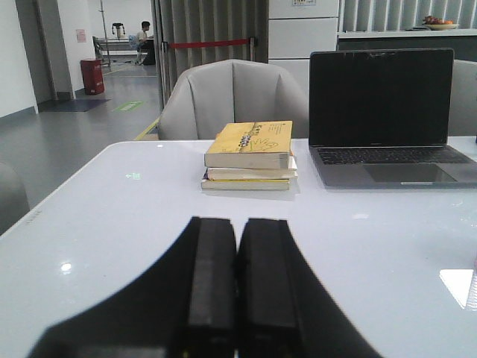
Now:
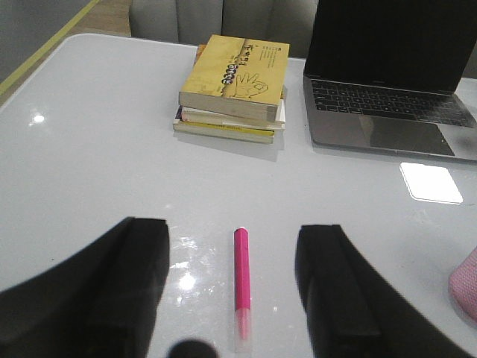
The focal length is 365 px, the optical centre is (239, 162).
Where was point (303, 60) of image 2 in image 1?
[306, 139]
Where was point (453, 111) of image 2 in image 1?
[449, 155]
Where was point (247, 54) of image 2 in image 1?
[258, 129]
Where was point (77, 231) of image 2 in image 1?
[124, 258]
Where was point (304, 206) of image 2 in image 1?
[325, 226]
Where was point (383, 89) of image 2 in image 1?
[381, 148]
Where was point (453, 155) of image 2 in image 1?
[455, 181]
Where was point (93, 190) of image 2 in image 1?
[136, 231]
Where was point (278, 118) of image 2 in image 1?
[290, 166]
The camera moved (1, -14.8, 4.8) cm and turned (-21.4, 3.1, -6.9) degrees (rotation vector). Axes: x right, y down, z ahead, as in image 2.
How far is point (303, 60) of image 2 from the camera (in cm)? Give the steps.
Same point in image 1: (306, 139)
Lens distortion: small
With the camera's turn undone = (306, 139) rotated by (21.4, -3.1, 6.9) degrees = (302, 1)
Disparity in y = 1 - 60 = -59 px
Pixels from centre = 1 - 162 = -161 px
Depth = (focal length × move down - pixels from centre × move ahead) / disparity = (365 × (-14.8) - (-161) × 4.8) / (-59) = (-5402 - (-772.8)) / (-59) = -4629.2 / (-59) = 78.5 cm
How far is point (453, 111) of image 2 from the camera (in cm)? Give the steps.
Same point in image 1: (449, 155)
Lens distortion: small
With the camera's turn undone = (449, 155) rotated by (21.4, -3.1, 6.9) degrees = (444, 40)
Disparity in y = 40 - 111 = -71 px
Pixels from centre = 40 - 162 = -122 px
Depth = (focal length × move down - pixels from centre × move ahead) / disparity = (365 × (-14.8) - (-122) × 4.8) / (-71) = (-5402 - (-585.6)) / (-71) = -4816.4 / (-71) = 67.8 cm
